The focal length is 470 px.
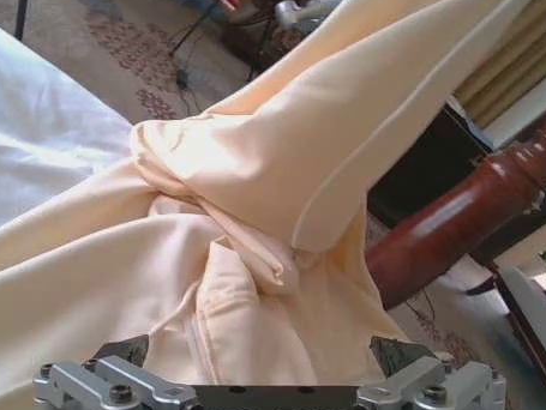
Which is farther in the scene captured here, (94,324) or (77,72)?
(77,72)

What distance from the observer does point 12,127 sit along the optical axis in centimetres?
32.9

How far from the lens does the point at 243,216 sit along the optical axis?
13.71 inches

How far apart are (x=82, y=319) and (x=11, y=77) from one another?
0.211 metres

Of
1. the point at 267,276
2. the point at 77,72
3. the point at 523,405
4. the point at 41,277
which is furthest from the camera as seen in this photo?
the point at 523,405

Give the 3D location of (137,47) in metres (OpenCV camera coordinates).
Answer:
(-0.675, -0.783, 2.341)

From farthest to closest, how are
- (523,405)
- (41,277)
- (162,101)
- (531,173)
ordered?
(523,405)
(162,101)
(531,173)
(41,277)

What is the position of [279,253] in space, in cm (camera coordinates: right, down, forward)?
(0.4, 3.7, 35.0)

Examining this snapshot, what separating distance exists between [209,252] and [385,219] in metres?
3.068

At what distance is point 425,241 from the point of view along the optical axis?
680 mm

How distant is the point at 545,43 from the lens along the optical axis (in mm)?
4453

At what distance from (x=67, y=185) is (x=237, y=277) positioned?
137mm

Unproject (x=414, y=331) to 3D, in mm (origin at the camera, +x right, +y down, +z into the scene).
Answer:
(698, 629, 2335)

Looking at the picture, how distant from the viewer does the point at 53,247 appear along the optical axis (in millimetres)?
276

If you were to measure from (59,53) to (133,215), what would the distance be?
5.577 ft

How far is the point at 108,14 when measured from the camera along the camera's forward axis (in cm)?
237.1

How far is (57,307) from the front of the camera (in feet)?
0.814

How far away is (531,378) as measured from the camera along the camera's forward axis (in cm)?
334.2

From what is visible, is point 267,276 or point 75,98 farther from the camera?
point 75,98

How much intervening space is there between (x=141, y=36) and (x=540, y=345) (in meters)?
2.968

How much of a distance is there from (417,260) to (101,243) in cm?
50.6

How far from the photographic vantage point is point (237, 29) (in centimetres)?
349.3

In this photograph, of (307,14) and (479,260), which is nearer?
(307,14)
